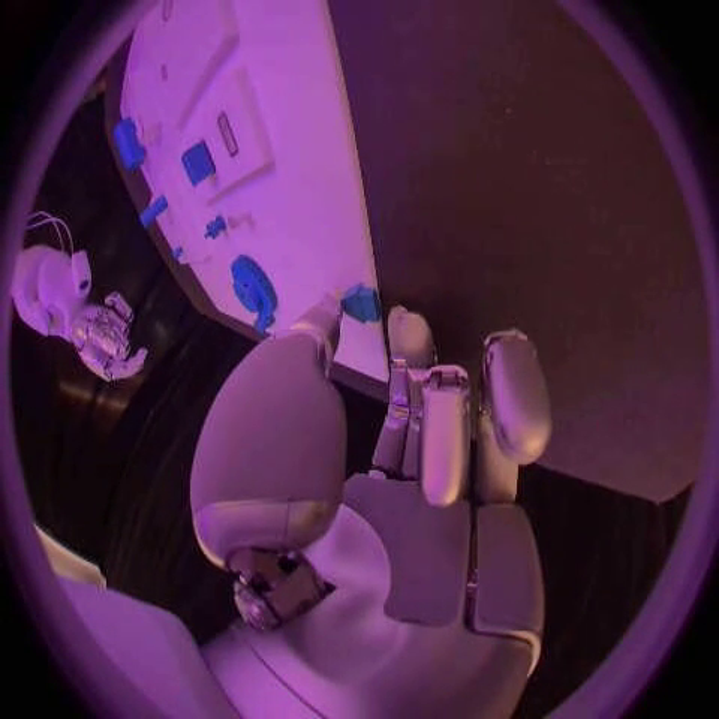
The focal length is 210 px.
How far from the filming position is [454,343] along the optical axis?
0.446ft

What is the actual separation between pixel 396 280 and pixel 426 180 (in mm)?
55

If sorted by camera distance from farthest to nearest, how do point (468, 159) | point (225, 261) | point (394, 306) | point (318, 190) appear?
point (225, 261) > point (394, 306) > point (318, 190) > point (468, 159)

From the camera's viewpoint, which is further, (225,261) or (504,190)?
(225,261)

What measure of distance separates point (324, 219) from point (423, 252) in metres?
0.062

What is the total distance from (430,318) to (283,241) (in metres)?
0.118

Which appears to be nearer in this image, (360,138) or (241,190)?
(360,138)

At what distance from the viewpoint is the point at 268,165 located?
0.088 meters

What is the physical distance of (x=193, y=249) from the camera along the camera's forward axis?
0.203 meters

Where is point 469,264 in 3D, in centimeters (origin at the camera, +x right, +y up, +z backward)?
(5.7, 4.1, -9.6)

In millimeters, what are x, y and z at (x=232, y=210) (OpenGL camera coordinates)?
(-112, 103, -136)

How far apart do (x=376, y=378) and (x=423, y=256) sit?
0.401 feet

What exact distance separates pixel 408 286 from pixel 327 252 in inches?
2.26

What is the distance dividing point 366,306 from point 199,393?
100.9 centimetres

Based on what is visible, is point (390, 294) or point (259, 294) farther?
point (259, 294)

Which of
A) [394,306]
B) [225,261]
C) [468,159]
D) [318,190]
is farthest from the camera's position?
[225,261]

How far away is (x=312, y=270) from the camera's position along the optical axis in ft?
0.483

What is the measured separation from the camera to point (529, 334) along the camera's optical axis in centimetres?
10.4

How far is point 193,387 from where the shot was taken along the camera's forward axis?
2.627 feet

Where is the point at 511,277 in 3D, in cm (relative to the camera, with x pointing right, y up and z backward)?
(7.9, 3.5, -8.7)

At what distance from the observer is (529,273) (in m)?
0.080

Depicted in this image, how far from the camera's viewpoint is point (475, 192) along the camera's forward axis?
0.233ft

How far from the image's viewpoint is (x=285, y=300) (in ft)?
0.627
